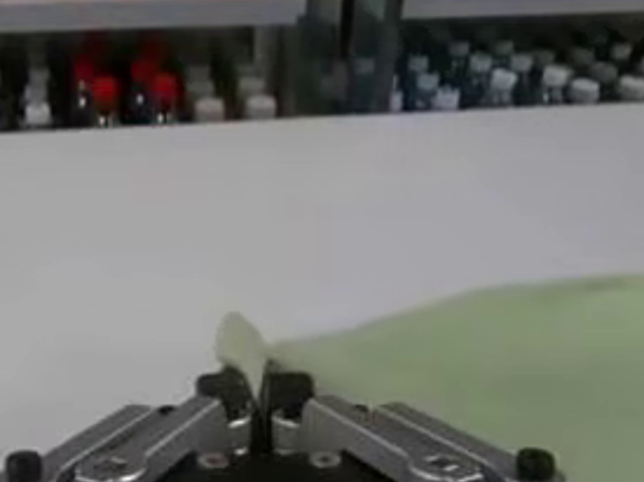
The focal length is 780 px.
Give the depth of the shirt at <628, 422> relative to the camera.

About 274 mm.

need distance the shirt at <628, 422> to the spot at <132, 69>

About 850 mm.

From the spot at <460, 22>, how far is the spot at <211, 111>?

About 484 mm.

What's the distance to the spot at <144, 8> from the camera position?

About 874 mm.

